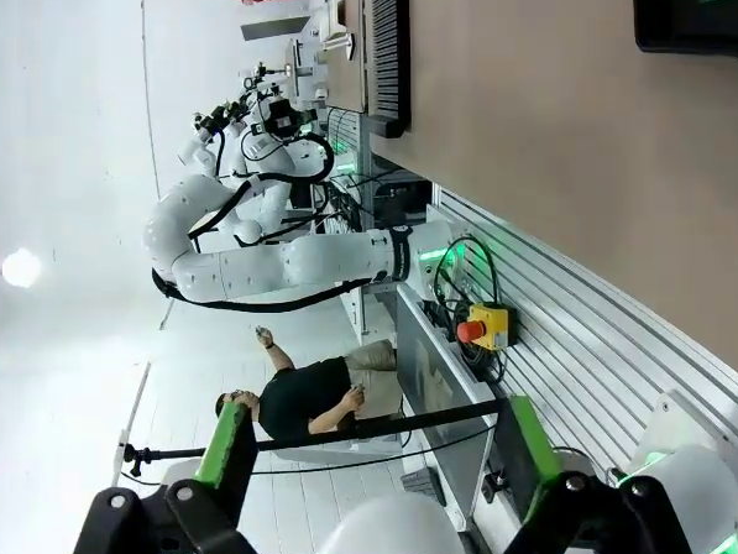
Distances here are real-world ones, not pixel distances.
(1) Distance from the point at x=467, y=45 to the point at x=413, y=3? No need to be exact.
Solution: 24 cm
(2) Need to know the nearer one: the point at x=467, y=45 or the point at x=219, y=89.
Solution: the point at x=467, y=45
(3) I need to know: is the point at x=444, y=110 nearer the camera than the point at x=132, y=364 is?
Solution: yes
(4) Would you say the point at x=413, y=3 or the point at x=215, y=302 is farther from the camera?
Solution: the point at x=215, y=302
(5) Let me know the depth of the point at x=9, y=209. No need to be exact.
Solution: 429 cm
